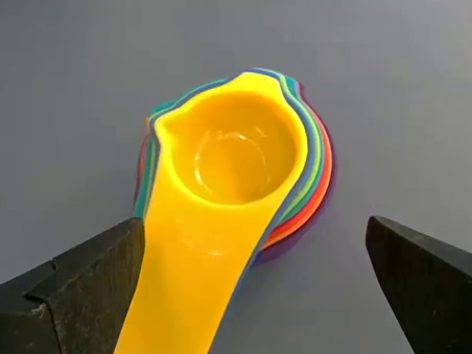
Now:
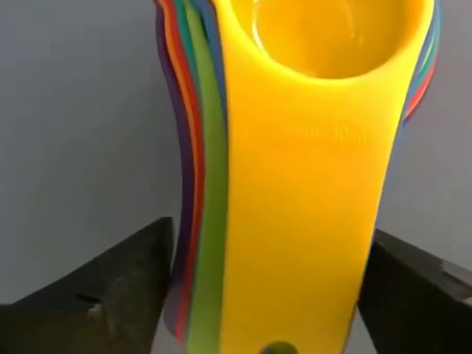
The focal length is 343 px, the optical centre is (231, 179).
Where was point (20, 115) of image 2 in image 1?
[71, 206]
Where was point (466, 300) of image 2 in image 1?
on the gripper
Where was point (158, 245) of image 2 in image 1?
on the gripper
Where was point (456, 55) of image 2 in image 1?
[404, 139]
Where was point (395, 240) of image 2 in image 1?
on the gripper
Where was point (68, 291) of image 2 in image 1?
on the gripper
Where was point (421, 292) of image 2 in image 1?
on the gripper
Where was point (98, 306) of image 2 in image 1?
on the gripper
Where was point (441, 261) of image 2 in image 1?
on the gripper
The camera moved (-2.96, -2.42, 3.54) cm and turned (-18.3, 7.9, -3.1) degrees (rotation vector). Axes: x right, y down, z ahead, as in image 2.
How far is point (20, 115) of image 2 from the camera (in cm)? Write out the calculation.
In image 1: (71, 206)
Lens distortion: small
Corrected for the turn = (71, 206) rotated by (18.3, -7.9, 3.1) degrees = (4, 81)
Parallax in y = 81 - 115 = -34 px
Pixels from centre = 81 - 179 = -98 px
Depth = (focal length · move down - pixels from centre · move ahead) / parallax = (343 · (-2.42) - (-98) · 3.54) / (-34) = (-830.06 - (-346.92)) / (-34) = -483.14 / (-34) = 14.2 cm
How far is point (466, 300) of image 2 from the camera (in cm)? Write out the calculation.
In image 1: it moves with the camera, so can't triangulate
Estimated depth ≈ 6.1 cm
